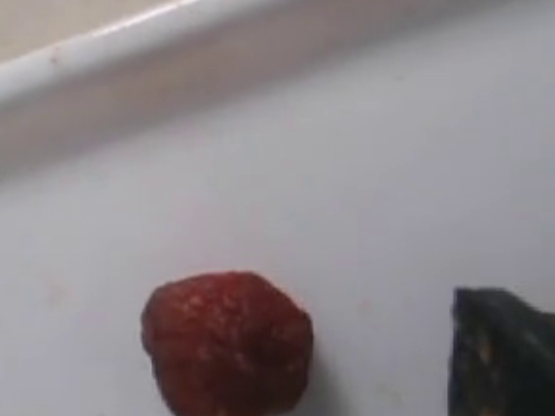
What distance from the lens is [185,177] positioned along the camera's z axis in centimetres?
17.0

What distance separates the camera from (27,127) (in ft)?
0.557

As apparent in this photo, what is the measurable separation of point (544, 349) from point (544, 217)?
0.068 metres

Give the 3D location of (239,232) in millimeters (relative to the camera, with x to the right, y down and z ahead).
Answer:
(-7, 4, 170)

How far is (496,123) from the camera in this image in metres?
0.166

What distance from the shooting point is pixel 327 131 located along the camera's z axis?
168 mm

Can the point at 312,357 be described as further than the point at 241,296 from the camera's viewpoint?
Yes

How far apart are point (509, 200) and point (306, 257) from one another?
1.41 inches

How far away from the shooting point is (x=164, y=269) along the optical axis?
0.564 ft

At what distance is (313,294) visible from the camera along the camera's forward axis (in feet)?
0.559

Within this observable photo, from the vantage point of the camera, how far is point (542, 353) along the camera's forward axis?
10.2 centimetres

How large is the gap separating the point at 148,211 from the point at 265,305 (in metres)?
0.032

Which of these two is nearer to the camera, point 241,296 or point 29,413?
point 241,296

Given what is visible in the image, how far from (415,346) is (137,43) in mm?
71

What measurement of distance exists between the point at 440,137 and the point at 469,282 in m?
0.025

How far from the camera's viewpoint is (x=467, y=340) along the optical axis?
116mm

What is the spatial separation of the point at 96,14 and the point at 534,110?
7.9 cm

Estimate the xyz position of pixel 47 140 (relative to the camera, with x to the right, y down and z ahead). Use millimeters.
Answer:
(-42, -12, 171)

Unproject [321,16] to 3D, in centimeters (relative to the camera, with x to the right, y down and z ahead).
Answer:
(0.8, -3.4, 16.5)

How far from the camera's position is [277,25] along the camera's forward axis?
0.165 metres
